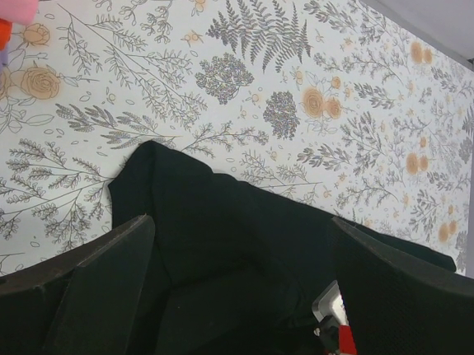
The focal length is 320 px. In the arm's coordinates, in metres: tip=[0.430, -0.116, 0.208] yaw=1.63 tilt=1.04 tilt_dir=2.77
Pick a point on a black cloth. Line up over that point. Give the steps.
Black cloth: pixel (220, 226)
Where the gripper would land: (126, 207)
Error right in the image ≈ 0.096 m
Error up in the image ≈ -0.022 m
Image right, in the arm's axes = (cos(yaw), sin(yaw)) = (cos(1.63), sin(1.63)) = (-0.059, 0.998)
Image up, in the arm's axes = (-sin(yaw), cos(yaw)) = (-0.998, -0.059)
Move = error right · image right + error up · image up = 0.096 · (-0.059, 0.998) + (-0.022) · (-0.998, -0.059) = (0.016, 0.097) m
Target = tip + move = (0.430, -0.116) + (0.016, 0.097) = (0.446, -0.019) m
Distance to move = √(0.016² + 0.097²) = 0.098 m
Lined up already (within 0.02 m)? 0.098 ≥ 0.02, so no
